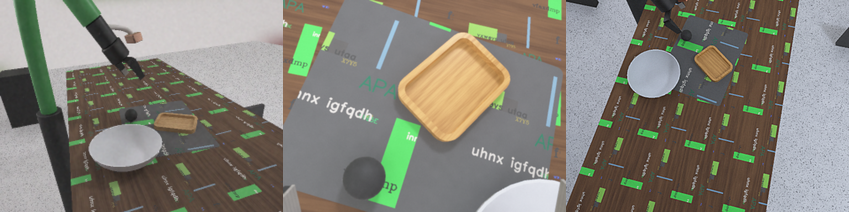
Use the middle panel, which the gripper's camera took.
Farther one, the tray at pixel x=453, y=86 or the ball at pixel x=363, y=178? tray
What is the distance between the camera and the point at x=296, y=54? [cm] 26.4
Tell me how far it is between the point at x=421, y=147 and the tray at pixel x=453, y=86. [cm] 8.7
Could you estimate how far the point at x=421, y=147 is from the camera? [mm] 258
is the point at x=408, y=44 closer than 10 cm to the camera no
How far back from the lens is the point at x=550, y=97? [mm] 296
